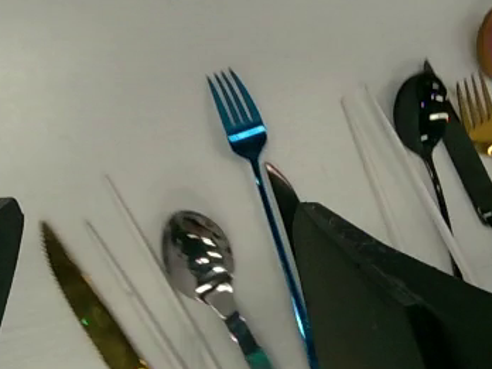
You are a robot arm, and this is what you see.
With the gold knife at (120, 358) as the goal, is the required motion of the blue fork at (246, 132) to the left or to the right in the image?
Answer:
Left
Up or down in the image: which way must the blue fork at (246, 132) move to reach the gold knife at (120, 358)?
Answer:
Down
